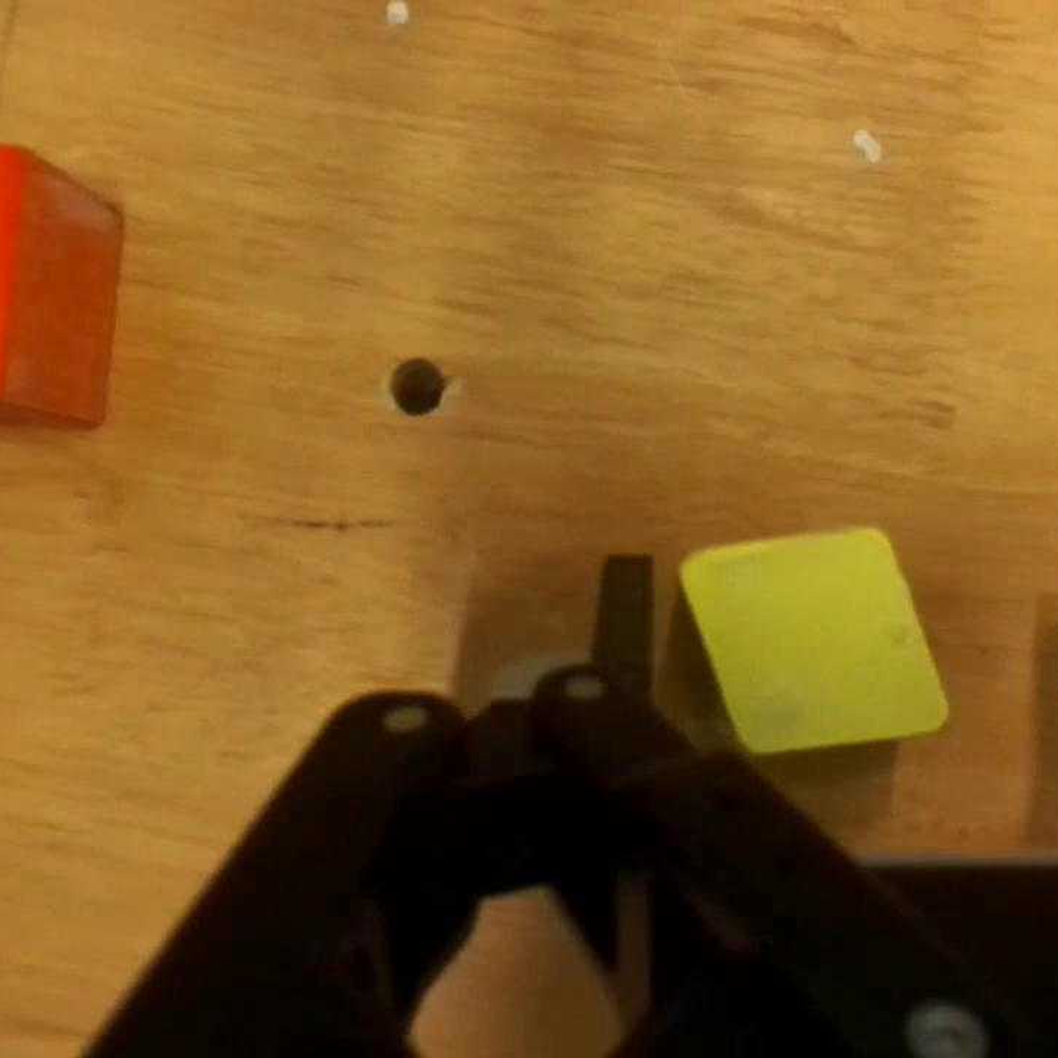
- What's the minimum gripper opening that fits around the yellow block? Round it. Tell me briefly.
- roughly 0.04 m
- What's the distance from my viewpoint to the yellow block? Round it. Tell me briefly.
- Estimated at 0.18 m.
